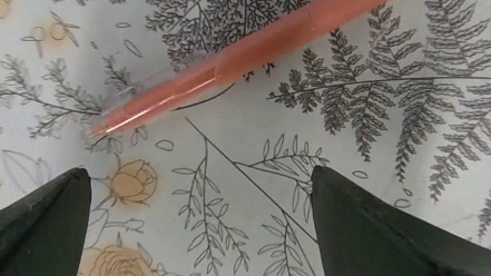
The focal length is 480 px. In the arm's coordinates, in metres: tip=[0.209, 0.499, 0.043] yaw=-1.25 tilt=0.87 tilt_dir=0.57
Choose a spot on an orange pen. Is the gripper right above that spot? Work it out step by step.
Orange pen: pixel (310, 22)
Going straight down, the gripper lands at: (223, 166)
Gap right in the image ≈ 0.032 m
Gap up in the image ≈ 0.051 m
Image right, in the arm's axes = (cos(yaw), sin(yaw)) = (cos(-1.25), sin(-1.25)) = (0.315, -0.949)
Image up, in the arm's axes = (-sin(yaw), cos(yaw)) = (0.949, 0.315)
Move = gap right × image right + gap up × image up = 0.032 × (0.315, -0.949) + 0.051 × (0.949, 0.315) = (0.058, -0.014) m
New position = tip + move = (0.209, 0.499) + (0.058, -0.014) = (0.267, 0.485) m
Length of the move = √(0.058² + (-0.014)²) = 0.060 m
Lined up (within 0.02 m)? 0.060 ≥ 0.02, so no
